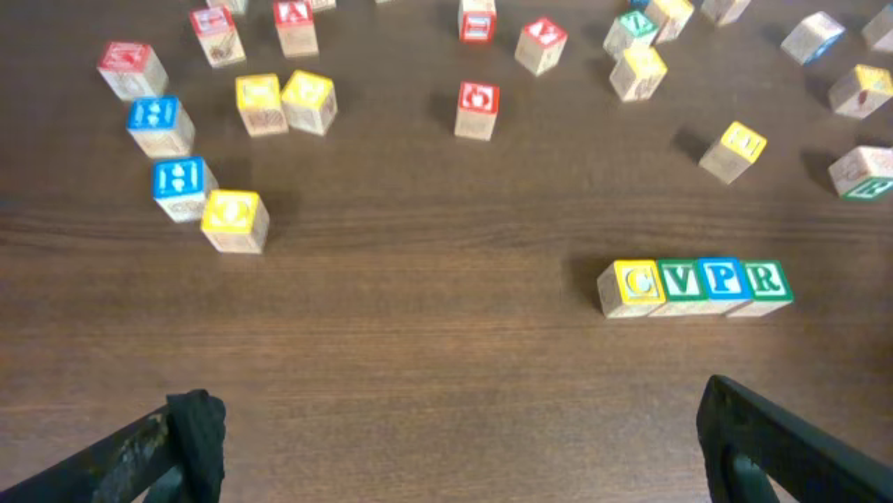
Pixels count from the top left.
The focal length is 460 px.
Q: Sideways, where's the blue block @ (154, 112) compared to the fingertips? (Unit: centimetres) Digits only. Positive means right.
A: -20.8
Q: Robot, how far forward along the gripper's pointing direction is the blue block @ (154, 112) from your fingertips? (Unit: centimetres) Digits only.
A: 25.8
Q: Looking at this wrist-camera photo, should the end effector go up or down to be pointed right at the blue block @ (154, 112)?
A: up
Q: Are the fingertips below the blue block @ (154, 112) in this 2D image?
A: yes
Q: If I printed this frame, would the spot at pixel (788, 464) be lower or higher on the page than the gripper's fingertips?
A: lower
